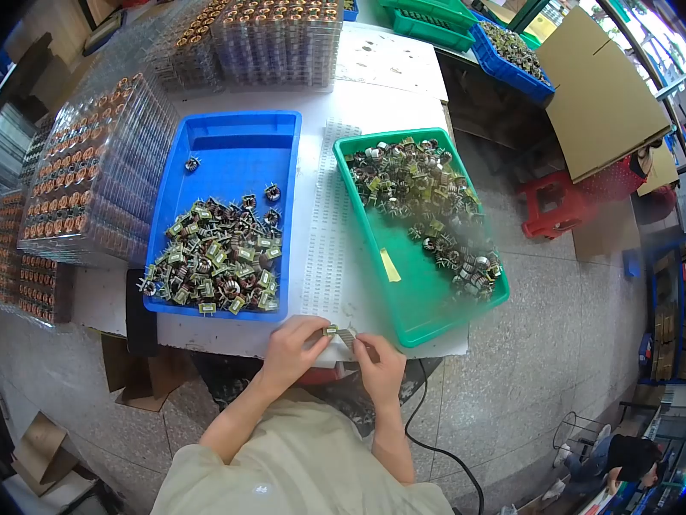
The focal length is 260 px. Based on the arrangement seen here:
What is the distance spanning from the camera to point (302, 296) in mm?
436

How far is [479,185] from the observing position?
1521 millimetres

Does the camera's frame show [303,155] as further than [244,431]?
Yes

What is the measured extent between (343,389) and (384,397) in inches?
9.85

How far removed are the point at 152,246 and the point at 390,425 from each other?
489 mm

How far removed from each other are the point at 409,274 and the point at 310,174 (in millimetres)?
261

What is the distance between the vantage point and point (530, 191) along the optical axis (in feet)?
4.970

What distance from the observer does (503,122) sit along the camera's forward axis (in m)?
1.196

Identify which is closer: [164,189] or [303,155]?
[164,189]

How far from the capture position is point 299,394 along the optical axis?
0.512m

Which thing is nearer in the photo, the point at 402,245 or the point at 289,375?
the point at 289,375

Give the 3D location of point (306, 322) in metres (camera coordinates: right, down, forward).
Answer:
(-0.054, 0.096, 0.380)

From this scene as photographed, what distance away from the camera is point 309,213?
1.520ft

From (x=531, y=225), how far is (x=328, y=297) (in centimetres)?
166.2

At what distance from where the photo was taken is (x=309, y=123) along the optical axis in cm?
52.3

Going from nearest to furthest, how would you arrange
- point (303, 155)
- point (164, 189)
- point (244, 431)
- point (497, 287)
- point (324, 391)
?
point (244, 431) < point (164, 189) < point (497, 287) < point (303, 155) < point (324, 391)

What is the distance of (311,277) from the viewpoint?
0.445m

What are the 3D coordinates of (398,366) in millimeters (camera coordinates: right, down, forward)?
(85, 165, 372)

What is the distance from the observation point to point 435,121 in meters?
0.554

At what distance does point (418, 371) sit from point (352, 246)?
37.2 centimetres

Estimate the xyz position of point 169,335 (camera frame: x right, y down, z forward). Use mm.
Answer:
(-313, 138, 385)

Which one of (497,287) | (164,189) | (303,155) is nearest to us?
(164,189)

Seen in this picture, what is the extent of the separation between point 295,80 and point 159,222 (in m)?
0.411
